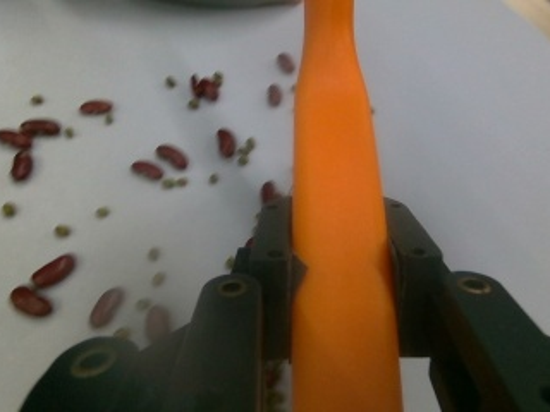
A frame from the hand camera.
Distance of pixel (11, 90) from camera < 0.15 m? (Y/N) N
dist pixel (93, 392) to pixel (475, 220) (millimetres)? It comes to 192 mm.
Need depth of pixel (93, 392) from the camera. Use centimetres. Pixel (93, 392) sits about 5.3 cm away.
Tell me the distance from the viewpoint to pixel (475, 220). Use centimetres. About 19.1 cm from the camera.
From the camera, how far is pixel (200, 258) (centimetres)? 16.4 cm.
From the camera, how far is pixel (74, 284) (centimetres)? It's 15.2 cm away.
